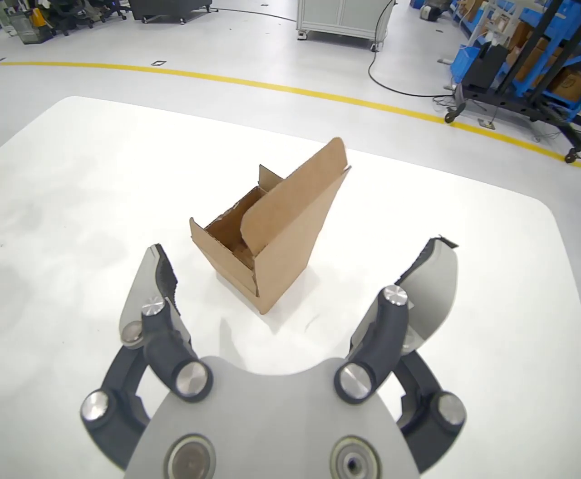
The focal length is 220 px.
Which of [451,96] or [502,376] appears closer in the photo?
[502,376]

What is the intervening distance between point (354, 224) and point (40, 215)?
1.489 feet

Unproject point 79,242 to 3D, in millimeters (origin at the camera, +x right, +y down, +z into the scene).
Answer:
(-267, 13, 279)

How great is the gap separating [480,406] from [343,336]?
15.3 centimetres

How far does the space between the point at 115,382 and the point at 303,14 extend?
10.245 feet

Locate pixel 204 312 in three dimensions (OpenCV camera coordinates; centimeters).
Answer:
(-8.4, 8.9, 24.0)

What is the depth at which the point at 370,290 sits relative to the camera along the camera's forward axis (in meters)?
0.252

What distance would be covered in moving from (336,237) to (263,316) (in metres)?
0.137

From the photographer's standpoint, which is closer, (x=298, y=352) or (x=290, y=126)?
(x=298, y=352)

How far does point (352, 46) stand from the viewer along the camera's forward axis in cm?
227.2

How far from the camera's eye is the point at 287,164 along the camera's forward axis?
35.6cm

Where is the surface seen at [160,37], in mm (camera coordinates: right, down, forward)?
(-1266, -2066, 2136)

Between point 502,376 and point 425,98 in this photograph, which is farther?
point 425,98

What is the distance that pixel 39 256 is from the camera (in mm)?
267

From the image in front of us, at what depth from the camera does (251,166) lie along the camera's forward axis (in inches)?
13.94

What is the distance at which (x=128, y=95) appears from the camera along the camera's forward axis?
1.565 meters

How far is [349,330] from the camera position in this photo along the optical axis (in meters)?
0.231

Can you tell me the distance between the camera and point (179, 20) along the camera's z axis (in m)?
2.386

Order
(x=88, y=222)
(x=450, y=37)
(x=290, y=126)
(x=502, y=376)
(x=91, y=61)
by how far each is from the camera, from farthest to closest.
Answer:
(x=450, y=37), (x=91, y=61), (x=290, y=126), (x=88, y=222), (x=502, y=376)

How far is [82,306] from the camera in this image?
0.786ft

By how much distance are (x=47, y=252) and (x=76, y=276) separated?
0.207 ft

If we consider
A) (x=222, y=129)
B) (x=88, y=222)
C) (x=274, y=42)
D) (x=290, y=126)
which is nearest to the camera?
(x=88, y=222)

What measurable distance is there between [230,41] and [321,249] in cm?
286.6
